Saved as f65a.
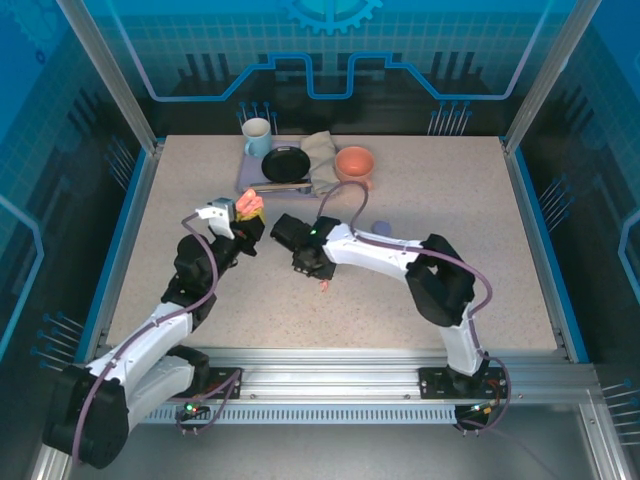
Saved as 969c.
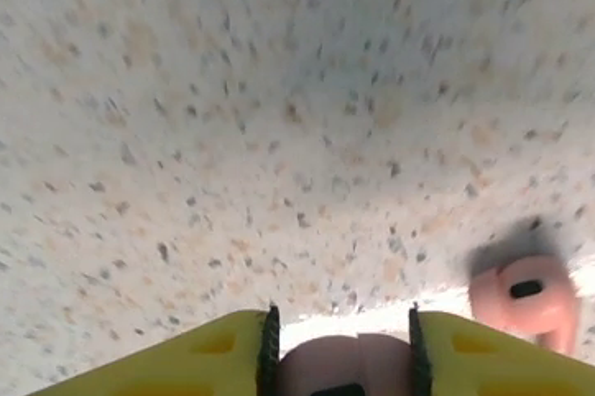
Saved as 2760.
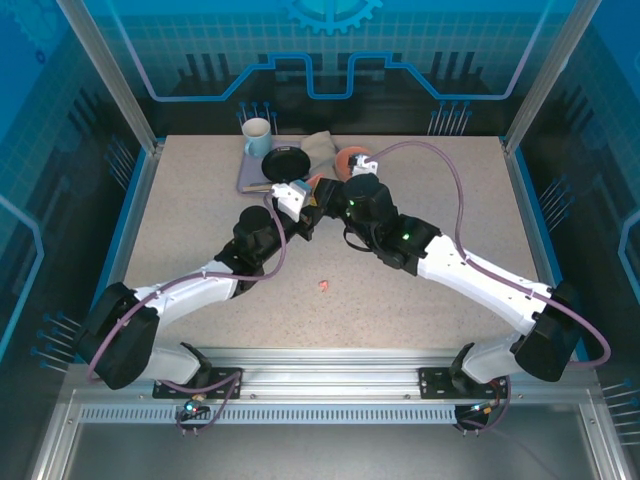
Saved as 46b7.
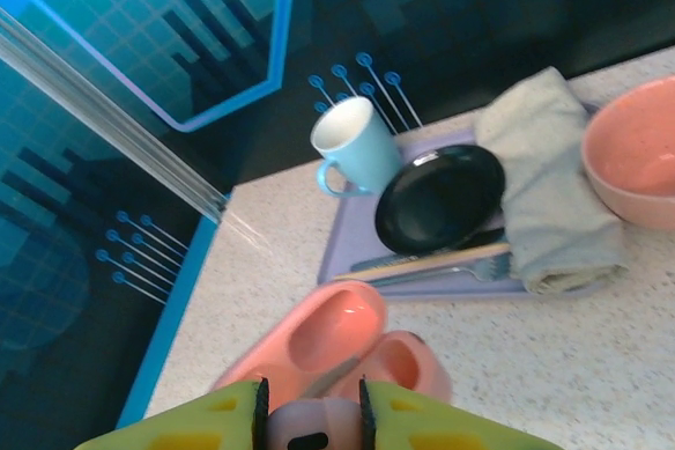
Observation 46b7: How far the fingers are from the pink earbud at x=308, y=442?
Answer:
The distance from the fingertips to the pink earbud at x=308, y=442 is 0.5 inches.
